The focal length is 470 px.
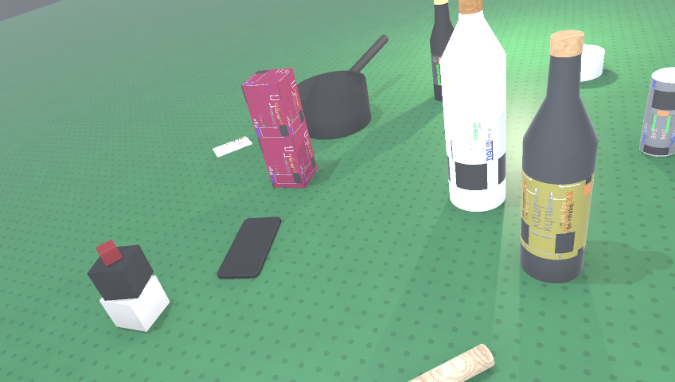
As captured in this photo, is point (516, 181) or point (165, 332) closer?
point (165, 332)

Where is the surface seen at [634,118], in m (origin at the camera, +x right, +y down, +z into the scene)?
(0.553, -0.134, 0.878)

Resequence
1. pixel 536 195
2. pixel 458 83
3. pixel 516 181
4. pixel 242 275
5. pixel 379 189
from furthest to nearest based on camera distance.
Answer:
1. pixel 379 189
2. pixel 516 181
3. pixel 242 275
4. pixel 458 83
5. pixel 536 195

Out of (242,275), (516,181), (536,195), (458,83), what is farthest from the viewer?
(516,181)

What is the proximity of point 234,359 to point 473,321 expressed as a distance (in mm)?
298

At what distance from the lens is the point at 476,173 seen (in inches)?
27.63

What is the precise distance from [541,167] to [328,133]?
58.6cm

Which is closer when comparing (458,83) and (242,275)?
(458,83)

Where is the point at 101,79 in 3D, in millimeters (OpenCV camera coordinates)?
(-930, -437, 1860)

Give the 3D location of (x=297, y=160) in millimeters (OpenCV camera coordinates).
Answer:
(-73, -56, 863)

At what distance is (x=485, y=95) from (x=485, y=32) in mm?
80

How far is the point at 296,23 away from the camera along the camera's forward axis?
202.5 centimetres

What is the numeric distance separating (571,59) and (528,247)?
0.779 feet

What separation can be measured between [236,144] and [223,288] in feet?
1.610

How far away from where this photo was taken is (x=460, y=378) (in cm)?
49.2

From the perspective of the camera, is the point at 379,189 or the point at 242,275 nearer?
the point at 242,275

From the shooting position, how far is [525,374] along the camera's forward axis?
50.0 centimetres

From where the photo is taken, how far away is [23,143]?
1.412m

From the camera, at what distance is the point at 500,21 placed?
151.0 cm

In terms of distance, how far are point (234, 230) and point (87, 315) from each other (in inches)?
10.11

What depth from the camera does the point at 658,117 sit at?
2.405ft

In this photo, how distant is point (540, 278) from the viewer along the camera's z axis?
0.600 m

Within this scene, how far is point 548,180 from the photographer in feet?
1.697
